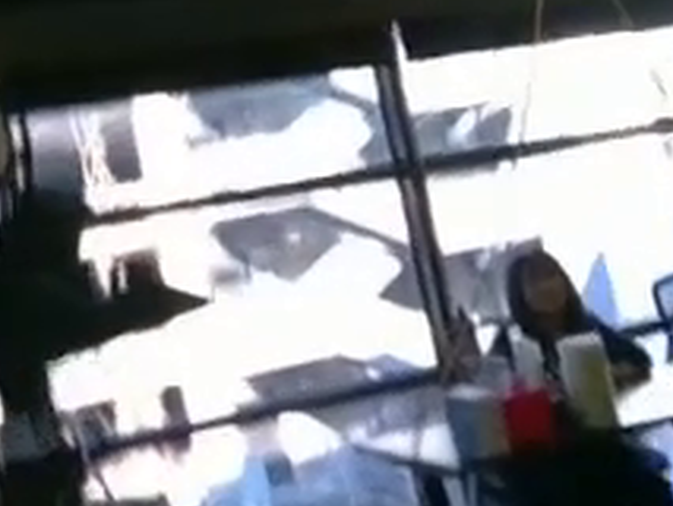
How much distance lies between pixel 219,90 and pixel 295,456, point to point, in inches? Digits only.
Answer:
53.2
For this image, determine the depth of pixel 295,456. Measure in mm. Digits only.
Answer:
3677
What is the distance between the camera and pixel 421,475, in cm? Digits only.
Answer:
286.2
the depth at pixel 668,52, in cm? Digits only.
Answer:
434.5
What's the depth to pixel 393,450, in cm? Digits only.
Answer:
287.0
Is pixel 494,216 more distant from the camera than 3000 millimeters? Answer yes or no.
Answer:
Yes.
